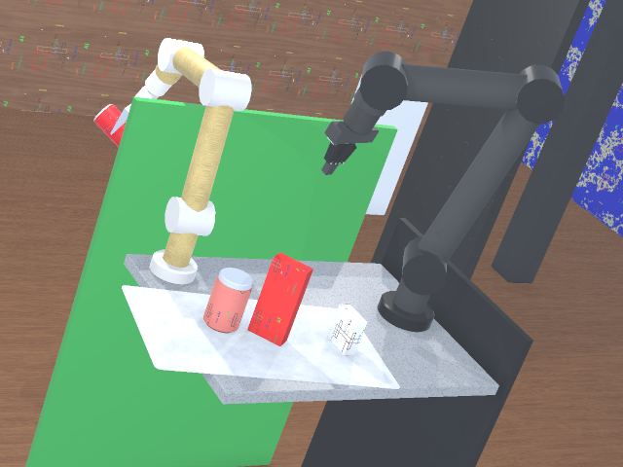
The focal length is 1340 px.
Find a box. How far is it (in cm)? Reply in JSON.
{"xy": [347, 329], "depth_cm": 296.1}
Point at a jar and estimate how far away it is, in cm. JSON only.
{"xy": [228, 300], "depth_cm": 284.1}
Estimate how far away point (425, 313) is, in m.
3.213
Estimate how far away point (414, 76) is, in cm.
293.7
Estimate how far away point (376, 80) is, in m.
2.915
